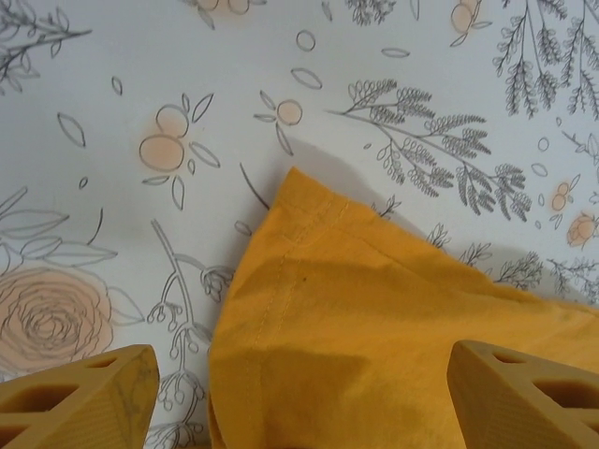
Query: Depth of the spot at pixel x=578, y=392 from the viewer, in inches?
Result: About 2.8 inches.
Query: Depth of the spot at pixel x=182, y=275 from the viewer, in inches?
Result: About 4.9 inches.
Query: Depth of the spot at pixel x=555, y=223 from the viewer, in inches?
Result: About 7.0 inches.
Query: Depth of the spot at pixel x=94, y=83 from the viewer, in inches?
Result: About 4.0 inches.
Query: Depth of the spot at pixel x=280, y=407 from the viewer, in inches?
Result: About 5.8 inches.
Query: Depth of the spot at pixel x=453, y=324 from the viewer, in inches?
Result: About 6.4 inches.
